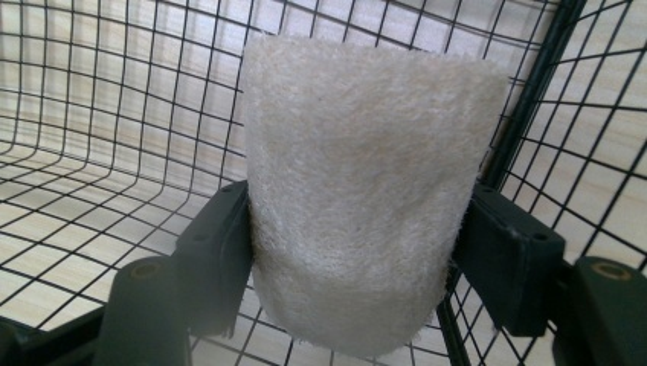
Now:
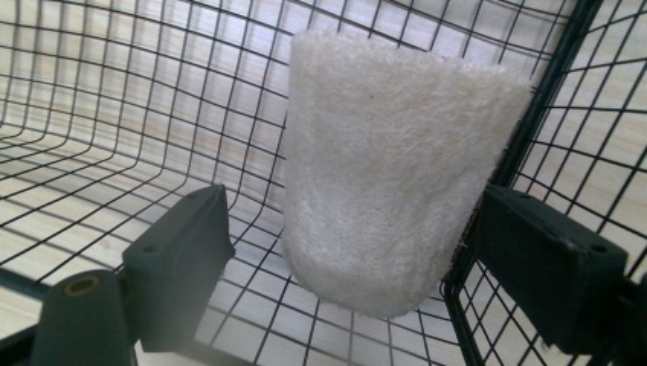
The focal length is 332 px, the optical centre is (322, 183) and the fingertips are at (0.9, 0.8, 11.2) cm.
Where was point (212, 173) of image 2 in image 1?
[190, 180]
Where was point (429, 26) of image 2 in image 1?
[409, 18]
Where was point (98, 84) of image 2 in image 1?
[65, 91]
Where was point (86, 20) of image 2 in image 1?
[47, 23]
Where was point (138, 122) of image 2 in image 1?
[109, 130]
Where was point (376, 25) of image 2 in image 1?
[352, 18]
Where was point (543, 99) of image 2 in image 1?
[533, 93]
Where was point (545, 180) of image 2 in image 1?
[536, 180]
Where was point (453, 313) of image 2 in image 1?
[451, 345]
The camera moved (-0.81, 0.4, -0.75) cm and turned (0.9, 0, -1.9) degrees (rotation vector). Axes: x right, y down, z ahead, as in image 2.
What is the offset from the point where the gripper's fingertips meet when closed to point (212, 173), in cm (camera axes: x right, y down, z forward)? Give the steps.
In image 1: (190, 180)
Lens distortion: small
Without the rotation = (190, 180) rotated by (-0.9, 0, 1.9) degrees = (190, 181)
Disparity in x = 190 - 212 = -22 px
Pixels from centre = 190 - 322 = -132 px
Depth = (focal length * move right - pixels from centre * move ahead) / disparity = (332 * (-0.81) - (-132) * (-0.75)) / (-22) = (-268.92 - 99) / (-22) = -367.92 / (-22) = 16.7 cm
Right of the camera = (x - centre x) * depth / focal length = (212 - 322) * 16.7 / 332 = -5.5 cm
Down from the camera = (y - centre y) * depth / focal length = (173 - 183) * 16.7 / 332 = -0.5 cm
Offset = (right, down, depth) - fingertips = (-5.5, -0.5, 16.7) - (0.9, 0.8, 11.2) = (-6.4, -1.3, 5.5) cm
Between the fingers? no
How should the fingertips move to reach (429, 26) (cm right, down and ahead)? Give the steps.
In image 1: (409, 18)
Lens distortion: small
Without the rotation = (409, 18) rotated by (-0.9, 0, 1.9) degrees = (414, 27)
Disparity in x = 414 - 429 = -15 px
Pixels from centre = 414 - 322 = 92 px
Depth = (focal length * move right - pixels from centre * move ahead) / disparity = (332 * (-0.81) - 92 * (-0.75)) / (-15) = (-268.92 - (-69)) / (-15) = -199.92 / (-15) = 13.3 cm
Right of the camera = (x - centre x) * depth / focal length = (429 - 322) * 13.3 / 332 = 4.3 cm
Down from the camera = (y - centre y) * depth / focal length = (26 - 183) * 13.3 / 332 = -6.3 cm
Offset = (right, down, depth) - fingertips = (4.3, -6.3, 13.3) - (0.9, 0.8, 11.2) = (3.4, -7.1, 2.1) cm
Between the fingers? no
